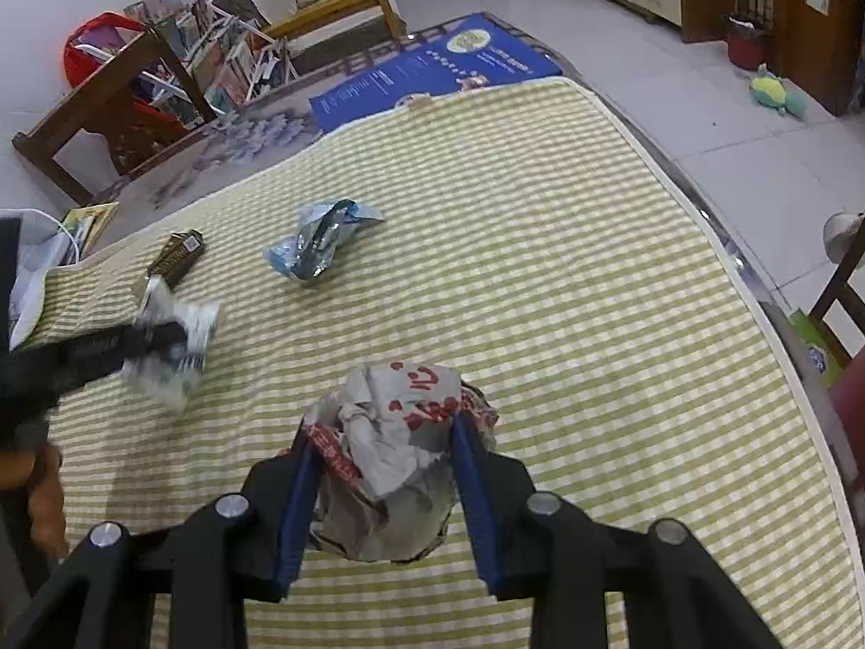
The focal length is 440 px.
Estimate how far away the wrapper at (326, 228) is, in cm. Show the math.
Physical size ≈ 7.6 cm
Edge pixels: (280, 273), (355, 201)
Size in the image = √((355 − 280)² + (273 − 201)²) = 104 px
Depth = focal length × physical size ÷ size in the image = 440 × 7.6 ÷ 104 = 32.2 cm
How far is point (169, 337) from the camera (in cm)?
25.0
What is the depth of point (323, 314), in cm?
29.7
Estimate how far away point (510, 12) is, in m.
2.235
